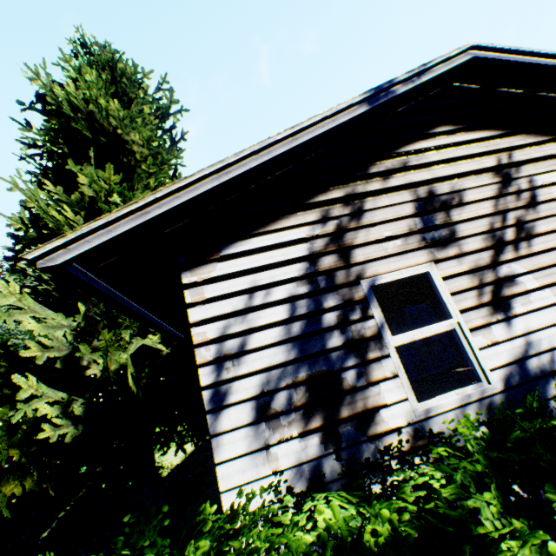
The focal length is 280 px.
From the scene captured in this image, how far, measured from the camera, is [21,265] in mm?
9062

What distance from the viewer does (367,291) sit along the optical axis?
3.40 meters

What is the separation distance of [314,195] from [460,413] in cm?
311

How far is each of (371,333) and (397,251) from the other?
1.18m

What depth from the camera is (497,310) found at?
135 inches

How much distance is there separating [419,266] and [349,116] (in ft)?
7.23

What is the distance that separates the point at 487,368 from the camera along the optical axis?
316 cm

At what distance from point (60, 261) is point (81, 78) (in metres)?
10.8

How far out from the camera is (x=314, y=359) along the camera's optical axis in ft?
10.1

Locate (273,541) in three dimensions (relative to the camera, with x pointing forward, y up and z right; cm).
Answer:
(128, -121, -2)

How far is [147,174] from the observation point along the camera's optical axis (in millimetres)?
10227

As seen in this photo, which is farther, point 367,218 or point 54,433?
point 54,433

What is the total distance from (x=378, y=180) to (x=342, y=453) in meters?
3.52

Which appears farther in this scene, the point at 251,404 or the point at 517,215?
the point at 517,215

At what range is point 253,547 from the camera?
4.30 ft

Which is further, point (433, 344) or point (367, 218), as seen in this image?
point (433, 344)

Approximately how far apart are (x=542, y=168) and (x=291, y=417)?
531 cm

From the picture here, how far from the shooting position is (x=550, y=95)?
5027mm

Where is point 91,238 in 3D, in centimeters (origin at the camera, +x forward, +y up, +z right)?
(286, 41, -192)

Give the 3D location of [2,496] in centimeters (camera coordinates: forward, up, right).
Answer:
(507, -399, -503)

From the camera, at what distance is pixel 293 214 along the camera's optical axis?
375 cm

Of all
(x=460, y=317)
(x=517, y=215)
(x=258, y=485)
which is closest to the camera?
(x=258, y=485)

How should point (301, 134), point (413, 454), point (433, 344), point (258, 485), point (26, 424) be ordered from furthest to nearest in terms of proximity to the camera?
point (433, 344), point (26, 424), point (301, 134), point (258, 485), point (413, 454)
